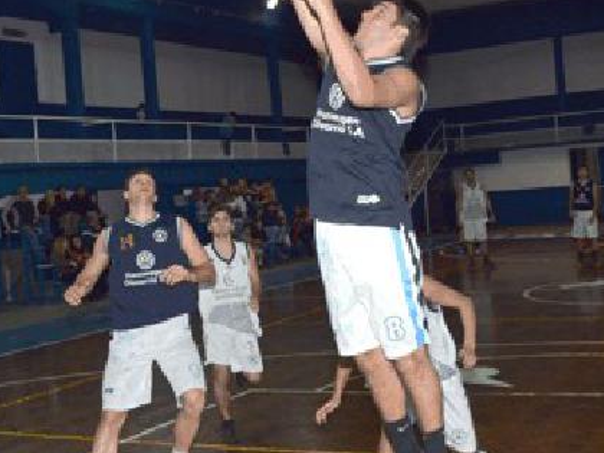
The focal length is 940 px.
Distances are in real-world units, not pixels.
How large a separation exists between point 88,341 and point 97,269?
8438mm

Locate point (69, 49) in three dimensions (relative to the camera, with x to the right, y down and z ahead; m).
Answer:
(-5.28, -4.02, 21.20)

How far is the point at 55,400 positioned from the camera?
956 centimetres

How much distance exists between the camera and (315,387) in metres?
9.07

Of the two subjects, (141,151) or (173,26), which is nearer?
(141,151)

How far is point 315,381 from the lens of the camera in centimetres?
936

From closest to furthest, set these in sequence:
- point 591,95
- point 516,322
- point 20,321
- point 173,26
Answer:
1. point 516,322
2. point 20,321
3. point 173,26
4. point 591,95

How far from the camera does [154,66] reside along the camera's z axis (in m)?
23.2

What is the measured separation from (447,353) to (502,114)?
28221 mm

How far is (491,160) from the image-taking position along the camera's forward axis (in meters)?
31.4

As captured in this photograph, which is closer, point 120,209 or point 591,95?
point 120,209

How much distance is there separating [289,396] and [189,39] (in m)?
20.4

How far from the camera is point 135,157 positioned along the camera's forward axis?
20.6 meters

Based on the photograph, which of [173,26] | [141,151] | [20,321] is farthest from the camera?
[173,26]

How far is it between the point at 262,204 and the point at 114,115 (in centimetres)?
554

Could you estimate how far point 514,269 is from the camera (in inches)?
739

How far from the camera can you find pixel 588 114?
30738mm

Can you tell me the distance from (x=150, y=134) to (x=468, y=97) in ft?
42.3

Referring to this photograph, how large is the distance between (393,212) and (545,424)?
12.4 feet

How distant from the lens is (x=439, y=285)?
5.30 metres

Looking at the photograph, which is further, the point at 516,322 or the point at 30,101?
the point at 30,101

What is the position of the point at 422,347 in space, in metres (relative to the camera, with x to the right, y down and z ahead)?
(0.51, 0.51, 3.98)

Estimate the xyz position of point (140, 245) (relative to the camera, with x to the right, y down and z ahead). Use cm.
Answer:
(-96, 11, 559)
